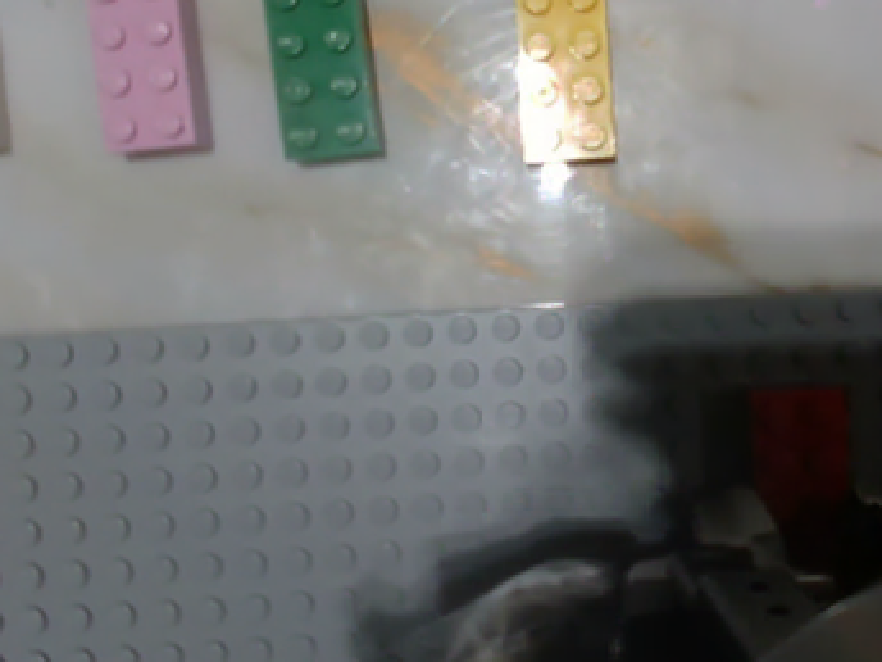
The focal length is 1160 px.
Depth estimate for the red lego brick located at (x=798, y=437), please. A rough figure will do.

about 21 centimetres

